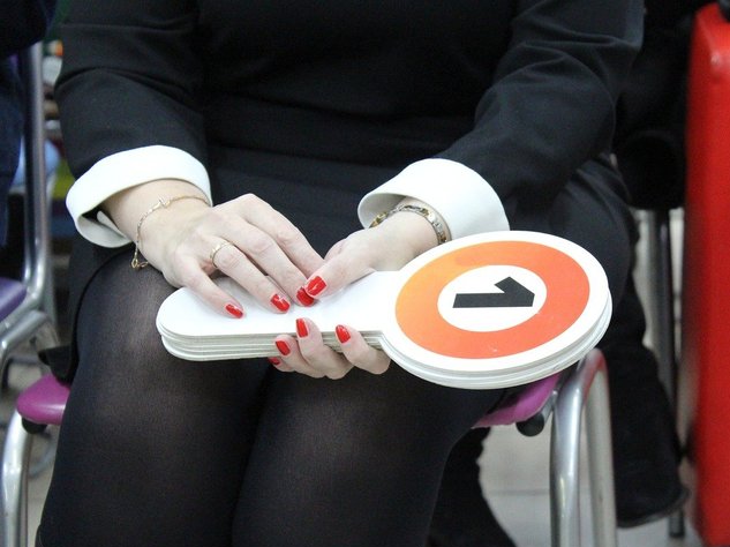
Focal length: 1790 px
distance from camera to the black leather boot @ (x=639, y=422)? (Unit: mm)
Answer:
1936mm
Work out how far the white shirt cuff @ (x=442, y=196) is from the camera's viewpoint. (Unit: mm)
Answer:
1391mm
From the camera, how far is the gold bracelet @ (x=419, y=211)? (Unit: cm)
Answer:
139cm
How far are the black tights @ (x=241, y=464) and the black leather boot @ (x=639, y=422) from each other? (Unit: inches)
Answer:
27in
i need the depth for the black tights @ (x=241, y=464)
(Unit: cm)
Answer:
137cm
